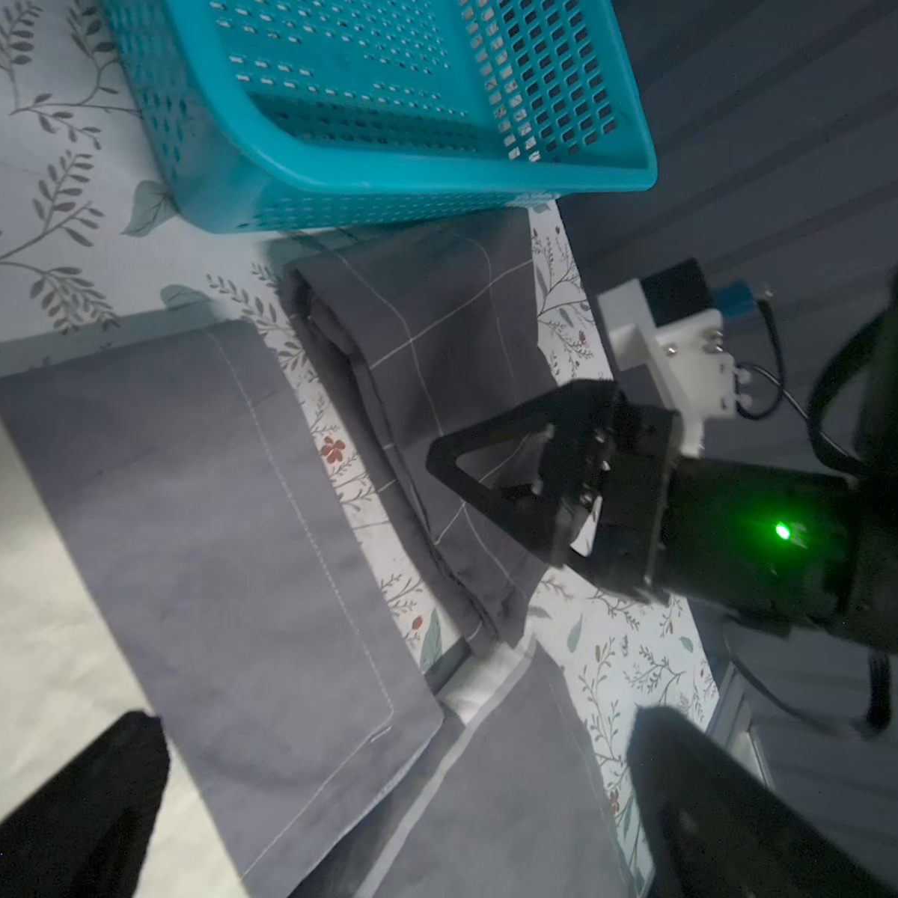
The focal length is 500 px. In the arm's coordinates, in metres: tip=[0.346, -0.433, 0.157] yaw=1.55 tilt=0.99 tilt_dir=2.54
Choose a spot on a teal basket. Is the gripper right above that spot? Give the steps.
Teal basket: at (326, 114)
Spot straight below the gripper: (184, 676)
Error right in the picture ≈ 0.051 m
Error up in the picture ≈ 0.288 m
Picture right, in the arm's axes = (cos(yaw), sin(yaw)) = (cos(1.55), sin(1.55)) = (0.021, 1.000)
Picture up, in the arm's axes = (-sin(yaw), cos(yaw)) = (-1.000, 0.021)
Move = error right * picture right + error up * picture up = 0.051 * (0.021, 1.000) + 0.288 * (-1.000, 0.021) = (-0.287, 0.057) m
Target = tip + move = (0.346, -0.433) + (-0.287, 0.057) = (0.059, -0.376) m
Length of the move = sqrt((-0.287)^2 + 0.057^2) = 0.293 m
Lined up (within 0.02 m)? 0.293 >= 0.02, so no
